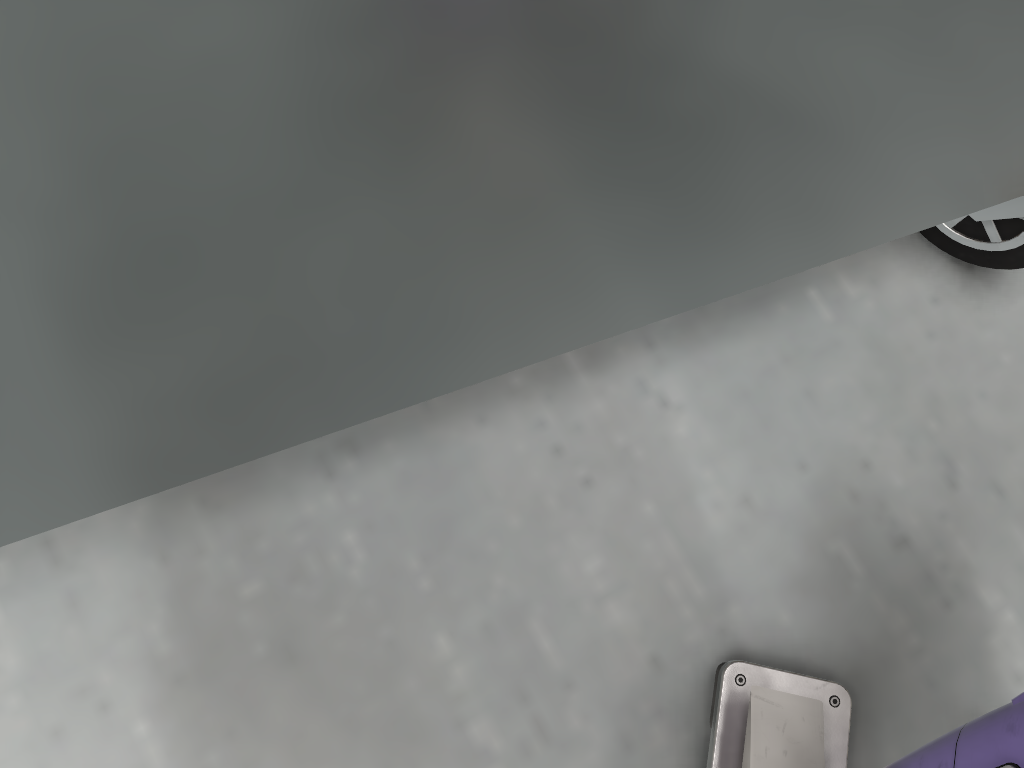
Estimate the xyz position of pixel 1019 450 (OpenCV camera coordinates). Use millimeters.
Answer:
(431, 56, 760)

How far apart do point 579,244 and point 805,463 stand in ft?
1.389

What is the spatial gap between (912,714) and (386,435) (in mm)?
454

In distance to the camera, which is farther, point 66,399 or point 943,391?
point 943,391

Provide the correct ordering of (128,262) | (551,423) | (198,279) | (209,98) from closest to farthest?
(209,98)
(128,262)
(198,279)
(551,423)

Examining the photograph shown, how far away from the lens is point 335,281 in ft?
1.077

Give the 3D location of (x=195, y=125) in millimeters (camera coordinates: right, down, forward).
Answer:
(-77, -62, 217)

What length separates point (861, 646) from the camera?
2.271 ft

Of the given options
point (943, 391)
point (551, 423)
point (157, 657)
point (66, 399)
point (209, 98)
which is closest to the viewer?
point (209, 98)

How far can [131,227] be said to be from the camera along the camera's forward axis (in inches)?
9.70

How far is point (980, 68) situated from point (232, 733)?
0.592 m

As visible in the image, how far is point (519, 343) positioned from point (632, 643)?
295 mm

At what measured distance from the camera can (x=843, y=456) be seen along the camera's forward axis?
739mm

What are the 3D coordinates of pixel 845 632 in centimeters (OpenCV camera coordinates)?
(25.8, 19.2, 69.4)

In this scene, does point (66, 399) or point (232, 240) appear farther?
point (66, 399)

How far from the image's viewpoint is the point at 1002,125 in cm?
46.0

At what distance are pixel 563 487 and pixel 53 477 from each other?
38.7cm

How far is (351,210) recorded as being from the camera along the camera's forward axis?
0.284 meters

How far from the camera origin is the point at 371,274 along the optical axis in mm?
334

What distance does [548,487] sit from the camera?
2.296ft

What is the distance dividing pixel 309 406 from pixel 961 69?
1.085ft

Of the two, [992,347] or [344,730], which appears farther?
[992,347]

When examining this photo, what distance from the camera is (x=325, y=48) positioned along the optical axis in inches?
8.23
